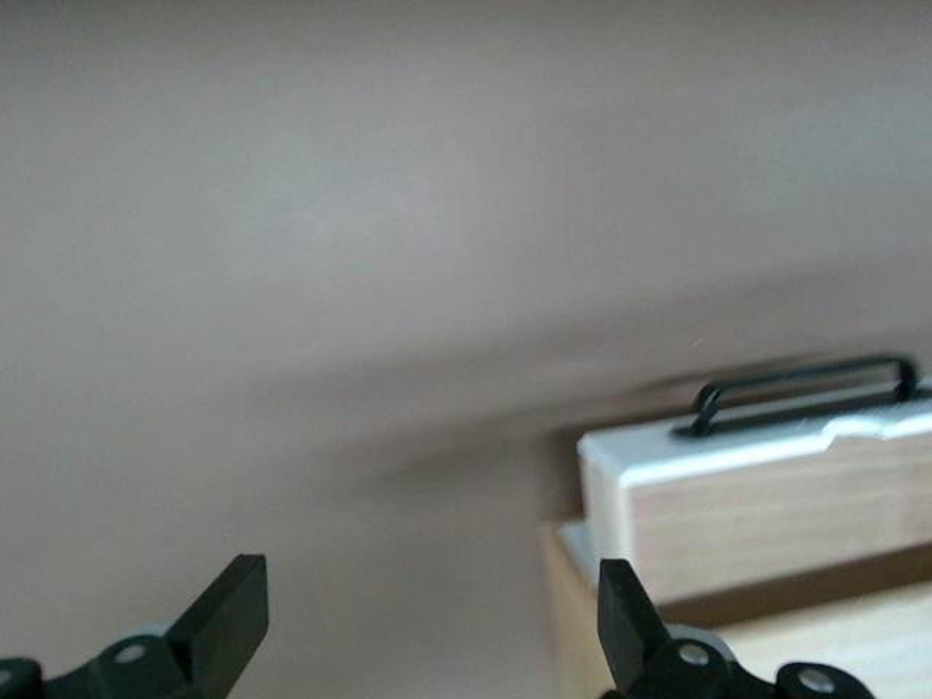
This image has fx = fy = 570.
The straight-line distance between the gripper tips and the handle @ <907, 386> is 41 centimetres.
